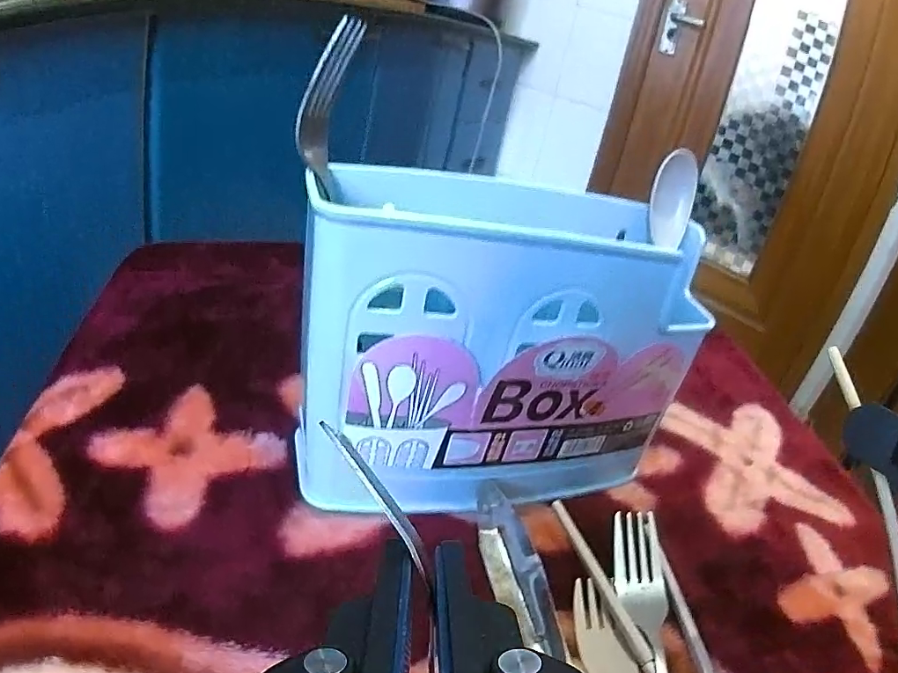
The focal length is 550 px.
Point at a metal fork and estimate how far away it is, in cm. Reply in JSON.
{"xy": [327, 85], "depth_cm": 17.3}
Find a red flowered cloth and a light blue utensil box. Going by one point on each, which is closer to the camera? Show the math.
Red flowered cloth: at (158, 358), depth ≈ 30.6 cm
Light blue utensil box: at (493, 349), depth ≈ 20.1 cm
Compare the depths: 20.1 < 30.6
Answer: light blue utensil box
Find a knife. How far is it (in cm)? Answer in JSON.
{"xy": [515, 552], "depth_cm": 22.5}
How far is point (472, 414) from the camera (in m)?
0.222
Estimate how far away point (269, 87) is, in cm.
62.2
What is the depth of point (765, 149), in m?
1.166
